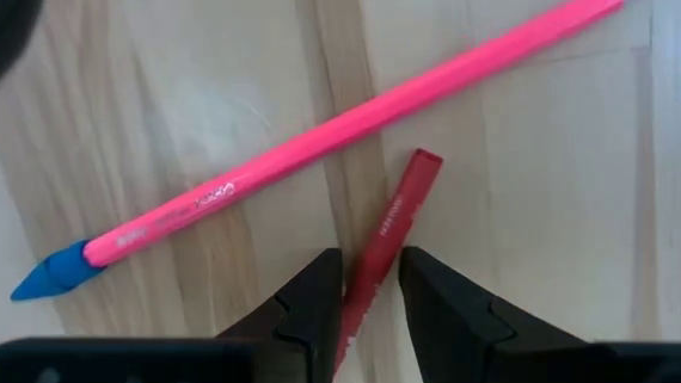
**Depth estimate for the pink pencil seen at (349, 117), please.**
8.4 cm from the camera.

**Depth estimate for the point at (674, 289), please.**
9.2 cm from the camera.

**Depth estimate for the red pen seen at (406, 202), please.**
8.8 cm from the camera.

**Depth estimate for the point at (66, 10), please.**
8.2 cm from the camera.

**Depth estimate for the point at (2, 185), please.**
9.1 cm from the camera.

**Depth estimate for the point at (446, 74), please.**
8.1 cm from the camera.

